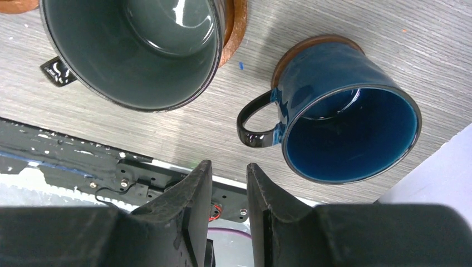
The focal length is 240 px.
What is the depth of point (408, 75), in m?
0.227
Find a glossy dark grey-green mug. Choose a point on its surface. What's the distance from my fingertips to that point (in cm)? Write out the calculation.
Where the fingertips would meet: at (228, 165), depth ≈ 14.9 cm
Glossy dark grey-green mug: at (133, 50), depth ≈ 18.5 cm
Ahead = object depth − fingertip depth = 18.5 − 14.9 = 3.6 cm
Right of the fingertips ≈ -7.4 cm
Down from the fingertips ≈ -8.5 cm
Distance = √(ahead² + right² + down²) = √(3.6² + (-7.4)² + (-8.5)²) = 11.8 cm
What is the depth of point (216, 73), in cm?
23.6
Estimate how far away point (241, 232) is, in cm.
41.3
